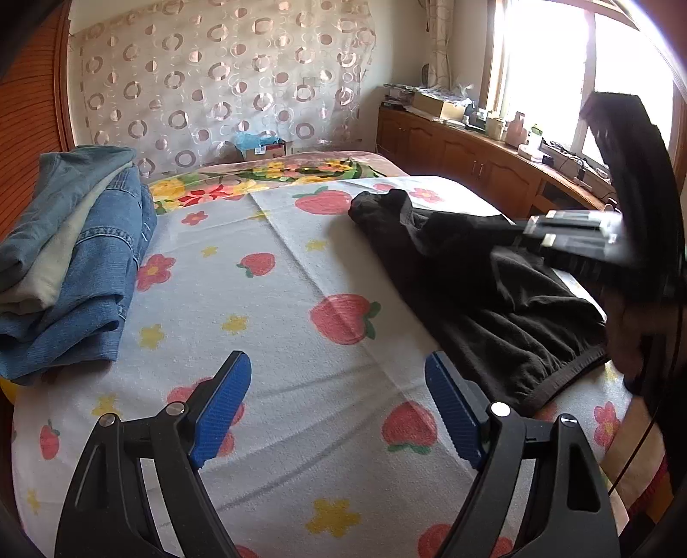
distance camera to the floral blanket located at 266,180:
105.0 cm.
distance camera to the strawberry-print bed cover located at 275,301:
21.4 cm.
distance camera to the surface at 236,148:
168.7 cm.
distance camera to the surface at 463,116:
142.6 cm.
